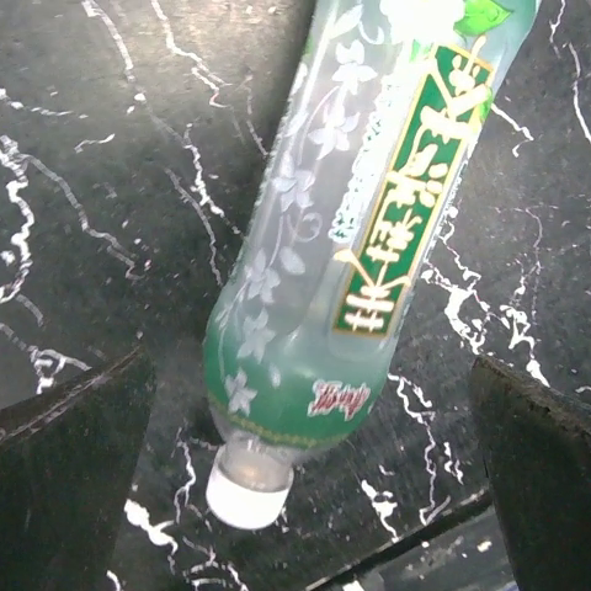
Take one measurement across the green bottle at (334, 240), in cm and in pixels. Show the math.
Actual size ≈ 5.4 cm
Edges: (255, 207), (419, 275)
Size in pixels = √((419 − 255)² + (275 − 207)²) = 178 px
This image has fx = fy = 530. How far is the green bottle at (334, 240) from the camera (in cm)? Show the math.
Depth = focal length × actual size / size in pixels = 530 × 5.4 / 178 = 16.1 cm
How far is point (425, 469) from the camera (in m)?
0.262
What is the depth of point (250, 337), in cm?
15.9
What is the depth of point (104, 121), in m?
0.182
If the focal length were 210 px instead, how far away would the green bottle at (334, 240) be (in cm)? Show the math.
Depth = focal length × actual size / size in pixels = 210 × 5.4 / 178 = 6.4 cm
